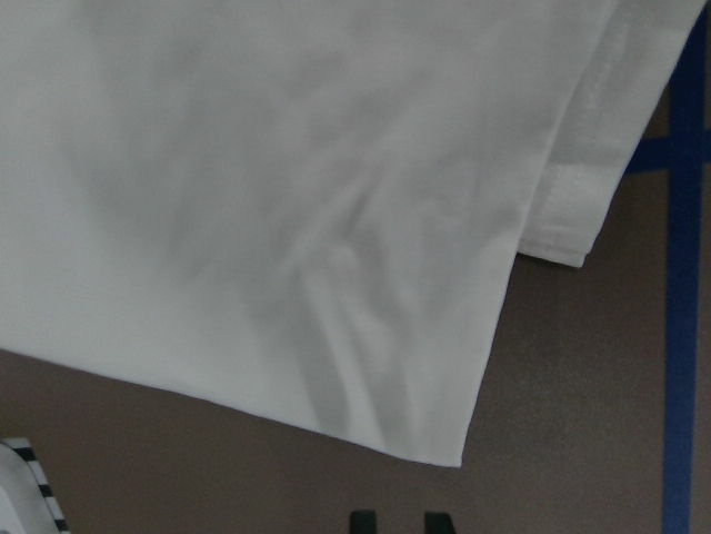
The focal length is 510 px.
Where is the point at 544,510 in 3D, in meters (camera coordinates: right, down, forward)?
(0.078, 0.102, 0.214)

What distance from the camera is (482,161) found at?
17.2 cm

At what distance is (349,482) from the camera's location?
0.726ft

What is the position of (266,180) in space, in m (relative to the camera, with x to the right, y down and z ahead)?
(-0.033, -0.030, 0.184)

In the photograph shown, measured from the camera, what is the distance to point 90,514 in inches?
9.70

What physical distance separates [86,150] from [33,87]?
0.090ft

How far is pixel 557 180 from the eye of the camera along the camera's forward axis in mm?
171

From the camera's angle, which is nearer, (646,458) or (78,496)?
(646,458)

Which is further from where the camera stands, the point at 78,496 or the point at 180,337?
the point at 78,496

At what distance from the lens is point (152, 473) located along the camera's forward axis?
23.4 cm

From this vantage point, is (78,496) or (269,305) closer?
(269,305)

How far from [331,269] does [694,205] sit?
0.125m

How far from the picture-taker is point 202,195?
189 millimetres

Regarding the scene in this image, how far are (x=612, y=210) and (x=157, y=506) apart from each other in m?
0.232

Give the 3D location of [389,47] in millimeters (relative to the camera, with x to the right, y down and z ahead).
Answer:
(10, -70, 165)

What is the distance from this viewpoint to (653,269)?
177 millimetres

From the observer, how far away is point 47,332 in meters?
0.213

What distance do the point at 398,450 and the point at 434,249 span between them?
0.085 m

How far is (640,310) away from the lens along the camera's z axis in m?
0.183

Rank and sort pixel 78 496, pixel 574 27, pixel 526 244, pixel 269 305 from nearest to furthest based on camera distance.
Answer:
pixel 574 27 → pixel 526 244 → pixel 269 305 → pixel 78 496

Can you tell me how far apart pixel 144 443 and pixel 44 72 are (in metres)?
0.156

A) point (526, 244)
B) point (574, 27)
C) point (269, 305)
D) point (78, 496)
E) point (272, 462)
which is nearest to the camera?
point (574, 27)

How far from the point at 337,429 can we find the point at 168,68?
15.0 cm
